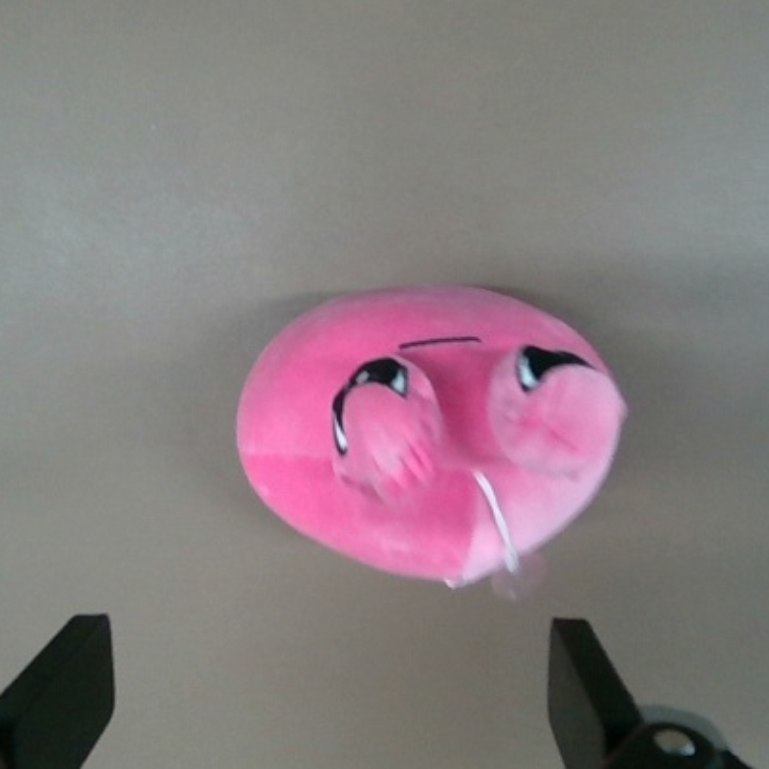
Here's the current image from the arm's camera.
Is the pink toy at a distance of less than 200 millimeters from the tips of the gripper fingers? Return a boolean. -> True
